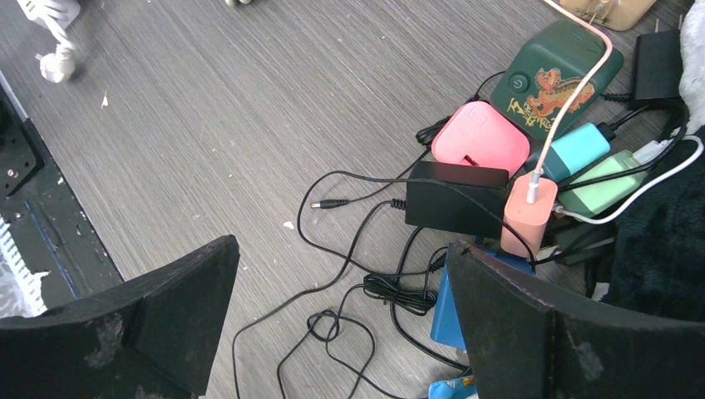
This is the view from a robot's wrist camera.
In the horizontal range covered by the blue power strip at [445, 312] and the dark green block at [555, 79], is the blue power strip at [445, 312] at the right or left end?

left

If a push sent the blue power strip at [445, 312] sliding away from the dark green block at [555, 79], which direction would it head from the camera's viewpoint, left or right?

left

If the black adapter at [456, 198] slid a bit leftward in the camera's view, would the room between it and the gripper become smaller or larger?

smaller

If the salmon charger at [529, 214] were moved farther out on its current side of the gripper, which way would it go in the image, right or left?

right

